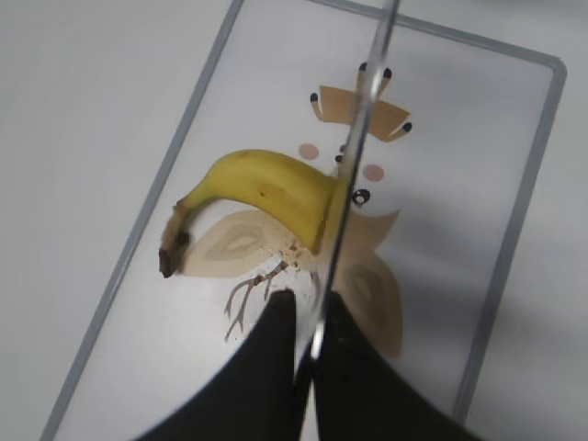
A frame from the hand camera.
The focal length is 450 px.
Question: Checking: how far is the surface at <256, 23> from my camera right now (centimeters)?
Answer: Around 30.6 centimeters.

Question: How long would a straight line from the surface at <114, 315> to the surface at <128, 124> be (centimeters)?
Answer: Around 12.5 centimeters.

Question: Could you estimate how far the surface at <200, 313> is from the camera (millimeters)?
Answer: Depth: 274 millimeters.

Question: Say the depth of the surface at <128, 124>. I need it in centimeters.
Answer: Roughly 30.4 centimeters from the viewpoint.

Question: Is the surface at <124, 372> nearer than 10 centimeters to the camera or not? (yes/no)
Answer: No.

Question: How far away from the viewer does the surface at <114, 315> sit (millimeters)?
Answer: Somewhere near 280 millimeters.

